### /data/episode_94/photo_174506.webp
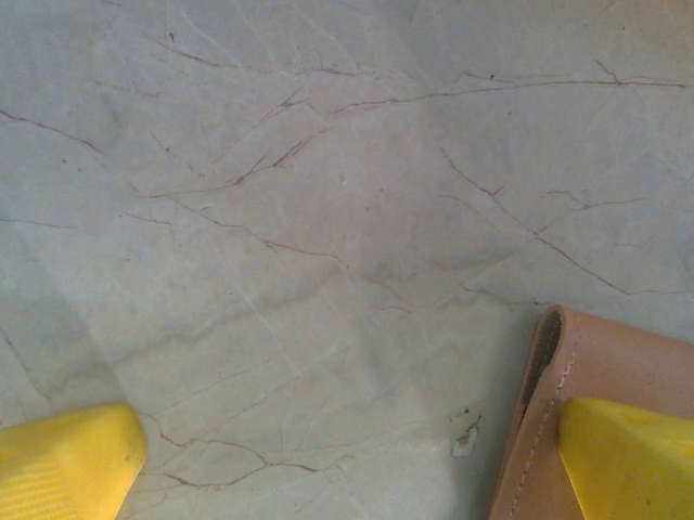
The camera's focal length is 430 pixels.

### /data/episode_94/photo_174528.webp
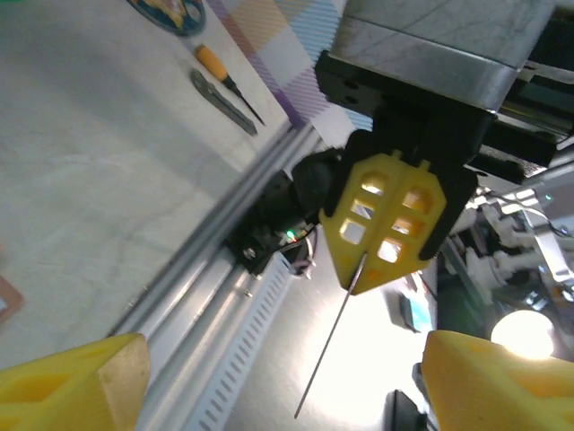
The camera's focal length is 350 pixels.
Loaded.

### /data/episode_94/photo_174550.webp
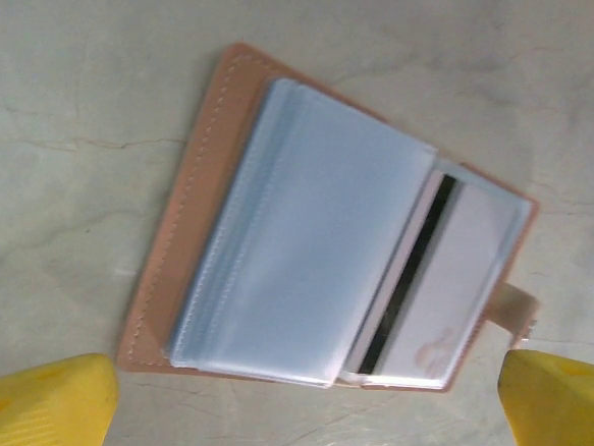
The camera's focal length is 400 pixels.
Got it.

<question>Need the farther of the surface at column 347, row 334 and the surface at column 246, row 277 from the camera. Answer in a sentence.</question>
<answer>I think the surface at column 347, row 334.</answer>
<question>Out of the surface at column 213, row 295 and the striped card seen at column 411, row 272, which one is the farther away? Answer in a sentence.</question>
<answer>My answer is the striped card seen at column 411, row 272.</answer>
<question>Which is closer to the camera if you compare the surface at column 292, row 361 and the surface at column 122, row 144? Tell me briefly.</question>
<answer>the surface at column 122, row 144</answer>
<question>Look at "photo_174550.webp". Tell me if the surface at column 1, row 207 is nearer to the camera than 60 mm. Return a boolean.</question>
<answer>false</answer>
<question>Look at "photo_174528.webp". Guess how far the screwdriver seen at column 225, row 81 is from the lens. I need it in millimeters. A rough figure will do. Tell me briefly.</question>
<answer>556 mm.</answer>
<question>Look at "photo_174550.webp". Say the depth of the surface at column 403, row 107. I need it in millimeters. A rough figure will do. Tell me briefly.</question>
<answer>About 143 mm.</answer>
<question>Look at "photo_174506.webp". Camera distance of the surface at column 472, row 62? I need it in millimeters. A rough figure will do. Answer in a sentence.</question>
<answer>That's 92 mm.</answer>
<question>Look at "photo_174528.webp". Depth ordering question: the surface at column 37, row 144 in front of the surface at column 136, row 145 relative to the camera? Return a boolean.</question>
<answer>true</answer>
